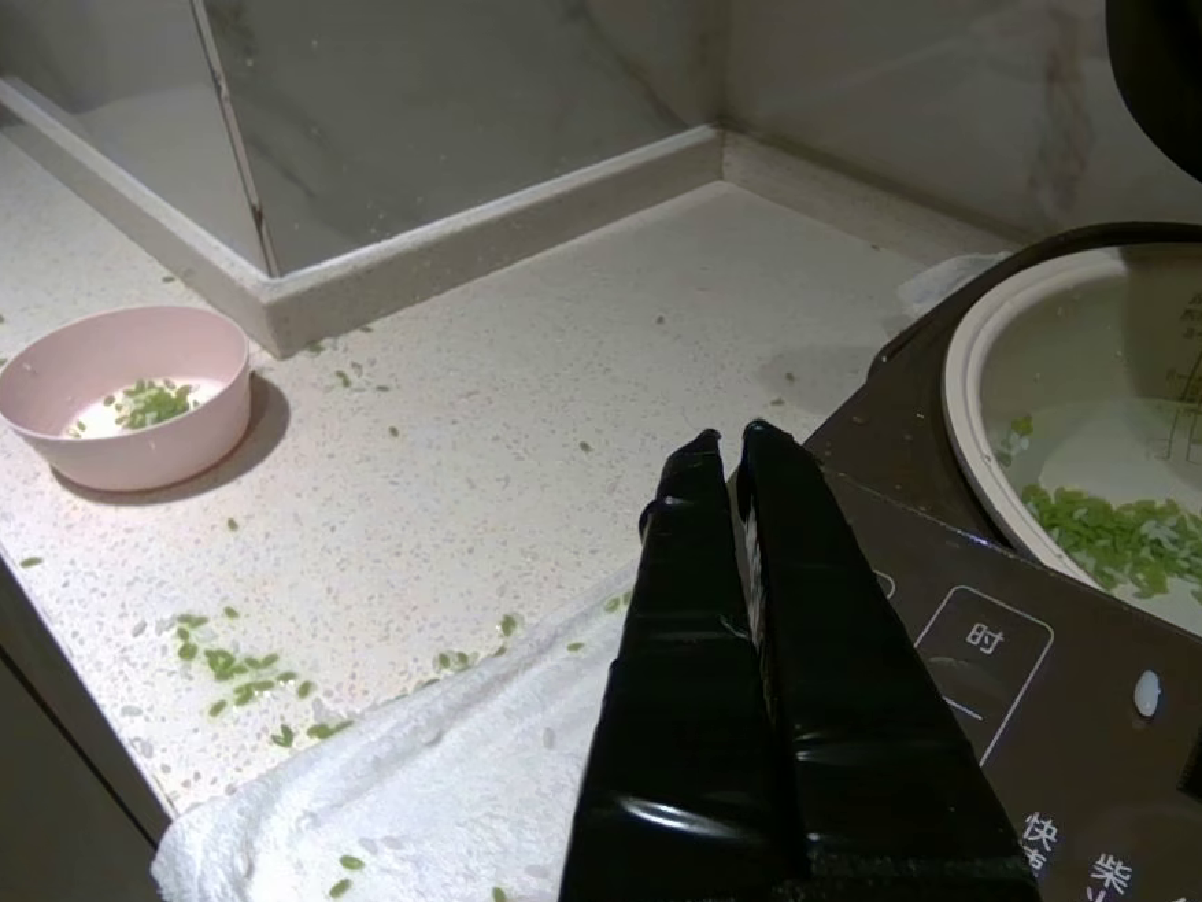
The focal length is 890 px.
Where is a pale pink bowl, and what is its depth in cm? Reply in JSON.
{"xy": [119, 347], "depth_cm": 48.7}
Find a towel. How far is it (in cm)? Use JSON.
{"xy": [418, 810], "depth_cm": 32.4}
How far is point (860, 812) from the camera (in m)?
0.07
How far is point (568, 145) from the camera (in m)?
0.63
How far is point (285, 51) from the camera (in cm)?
46.1
